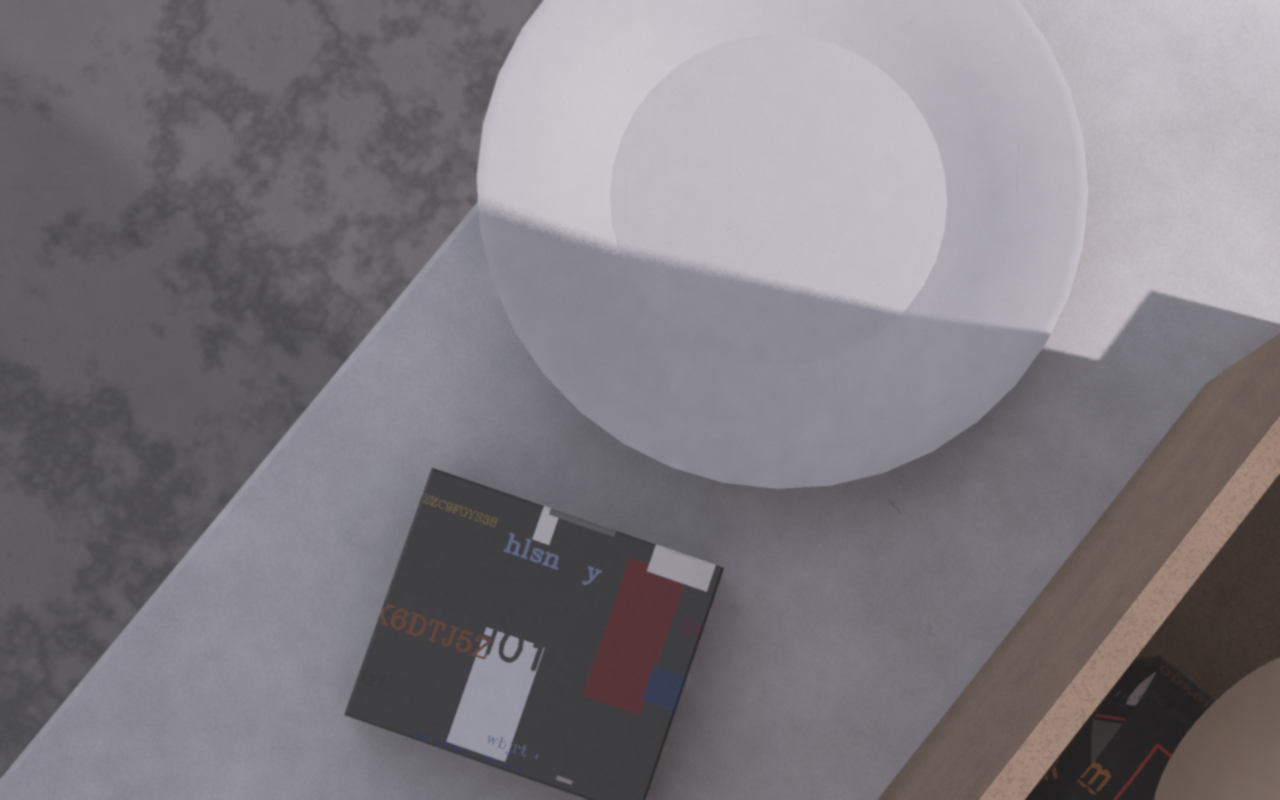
Any idea how far the box at (534, 641) is from the plate at (782, 222)?
Answer:
5.5 in
What's the spatial distance between the point at (617, 392) and the point at (850, 99)?
Answer:
4.3 in
From where this photo was taken, how far away is the point at (602, 702)?
Answer:
31.1 in
Let me know the depth of the box at (534, 641).
Answer:
31.2 in
Let me know the depth of the plate at (782, 222).
Answer:
32.8 in
How far from the point at (602, 702) is the point at (202, 181)?
Answer:
33.9 in
